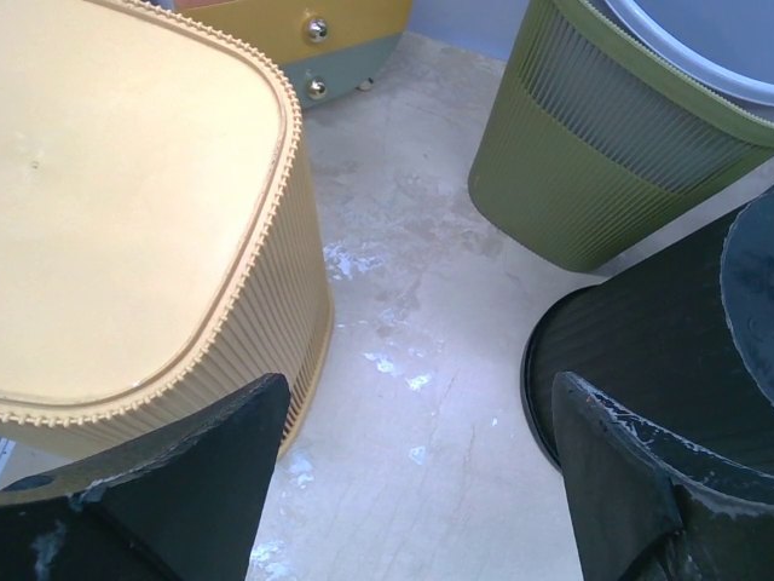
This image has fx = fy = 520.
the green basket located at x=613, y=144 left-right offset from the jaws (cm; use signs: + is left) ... -13.8
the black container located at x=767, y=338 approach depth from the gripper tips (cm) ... 10.4
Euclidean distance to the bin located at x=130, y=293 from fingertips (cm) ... 13.9
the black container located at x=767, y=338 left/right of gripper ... right
